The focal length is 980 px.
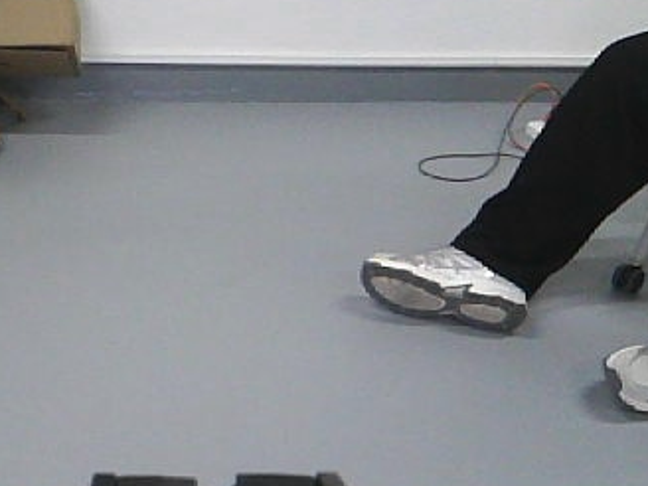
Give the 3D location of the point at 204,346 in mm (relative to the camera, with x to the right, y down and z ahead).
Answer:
(-210, 184, 1711)

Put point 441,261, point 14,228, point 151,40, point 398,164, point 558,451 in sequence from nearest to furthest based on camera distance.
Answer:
1. point 558,451
2. point 441,261
3. point 14,228
4. point 398,164
5. point 151,40

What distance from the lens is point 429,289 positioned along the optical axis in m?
1.79

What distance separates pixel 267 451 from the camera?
148.3 cm

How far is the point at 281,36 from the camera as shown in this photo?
2.68m

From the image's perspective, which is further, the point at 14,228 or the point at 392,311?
the point at 14,228

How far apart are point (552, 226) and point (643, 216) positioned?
1.795ft

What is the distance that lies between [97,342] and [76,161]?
0.78 m

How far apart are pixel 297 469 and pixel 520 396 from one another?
452mm

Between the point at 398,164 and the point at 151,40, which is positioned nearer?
the point at 398,164

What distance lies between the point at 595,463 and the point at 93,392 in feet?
2.60

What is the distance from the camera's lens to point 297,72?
273.7 centimetres

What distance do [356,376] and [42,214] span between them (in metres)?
0.84

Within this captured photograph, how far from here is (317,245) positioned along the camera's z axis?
206.6 centimetres

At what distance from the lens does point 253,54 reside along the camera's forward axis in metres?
2.70

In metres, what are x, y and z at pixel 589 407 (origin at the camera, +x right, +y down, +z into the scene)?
(0.432, 0.272, 1.658)

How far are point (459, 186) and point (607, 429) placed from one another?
2.887 ft

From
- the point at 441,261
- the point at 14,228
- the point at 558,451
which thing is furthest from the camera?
the point at 14,228

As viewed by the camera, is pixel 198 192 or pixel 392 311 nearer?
pixel 392 311

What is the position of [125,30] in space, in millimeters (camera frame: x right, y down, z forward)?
(-535, -574, 2624)

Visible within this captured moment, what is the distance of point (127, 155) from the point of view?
240.4 centimetres

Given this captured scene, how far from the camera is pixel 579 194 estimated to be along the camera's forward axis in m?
1.81

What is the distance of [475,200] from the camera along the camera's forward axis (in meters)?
2.31
